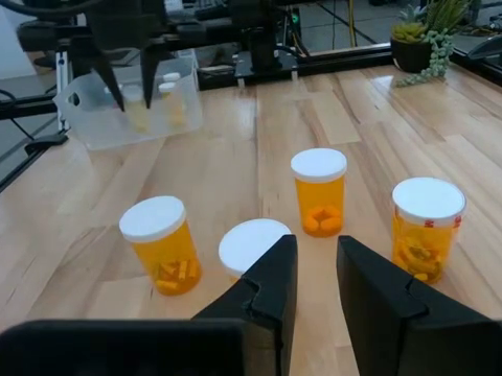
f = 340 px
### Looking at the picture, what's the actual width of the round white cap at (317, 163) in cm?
4.4 cm

